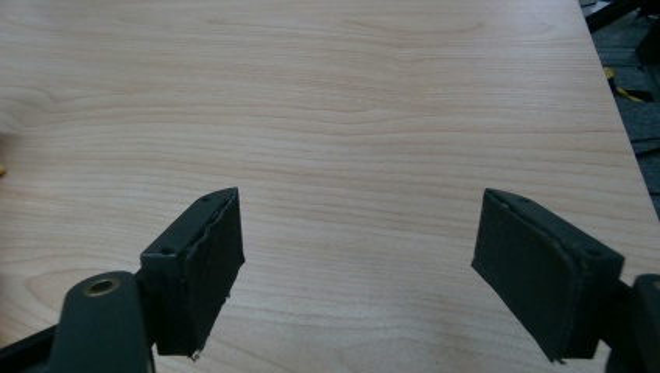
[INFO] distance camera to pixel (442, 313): 12.6 centimeters
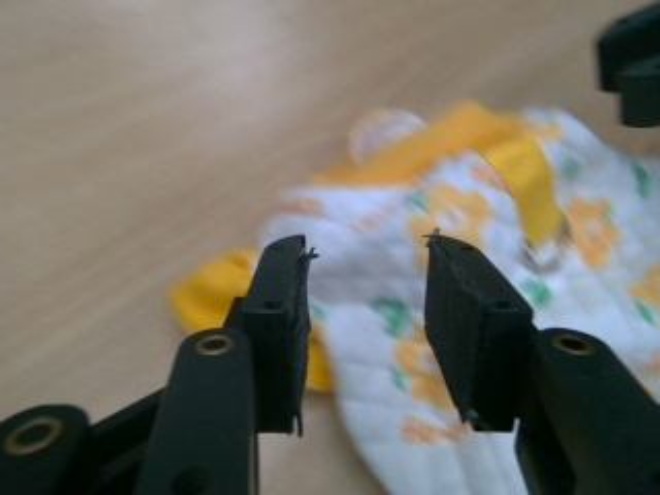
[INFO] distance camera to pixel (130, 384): 15.8 centimeters
